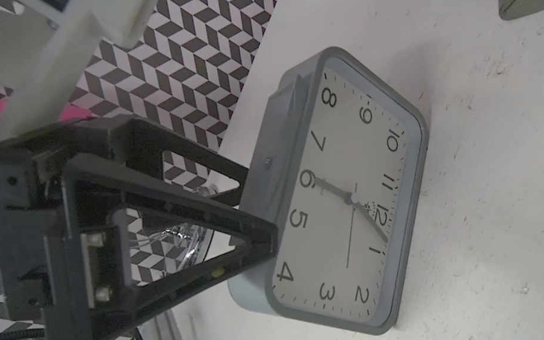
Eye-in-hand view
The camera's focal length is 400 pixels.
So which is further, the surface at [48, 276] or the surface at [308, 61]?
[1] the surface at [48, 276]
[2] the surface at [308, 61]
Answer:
2
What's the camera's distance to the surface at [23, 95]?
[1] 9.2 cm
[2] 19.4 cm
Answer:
2
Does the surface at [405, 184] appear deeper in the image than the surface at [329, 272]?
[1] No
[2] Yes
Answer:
2
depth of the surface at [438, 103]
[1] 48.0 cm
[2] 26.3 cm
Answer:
2
